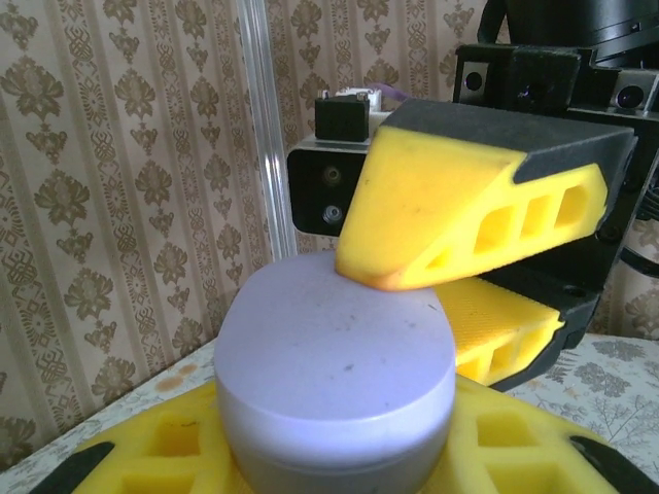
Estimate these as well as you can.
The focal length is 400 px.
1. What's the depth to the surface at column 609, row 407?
Around 0.455 m
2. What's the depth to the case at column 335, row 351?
Around 0.059 m
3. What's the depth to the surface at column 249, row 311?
Around 0.070 m
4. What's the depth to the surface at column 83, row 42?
Around 0.540 m
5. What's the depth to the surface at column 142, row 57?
Around 0.615 m
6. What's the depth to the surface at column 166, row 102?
Around 0.656 m
